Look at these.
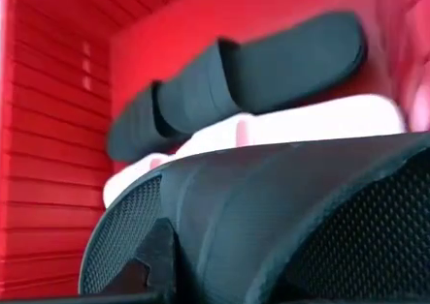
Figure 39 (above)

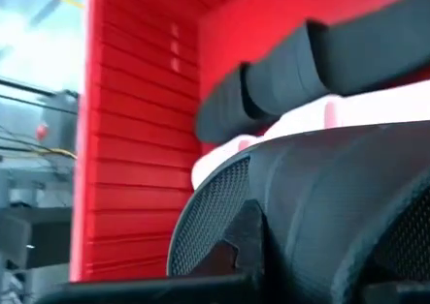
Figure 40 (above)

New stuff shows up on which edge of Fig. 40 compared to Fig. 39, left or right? Left.
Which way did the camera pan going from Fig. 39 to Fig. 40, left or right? Left.
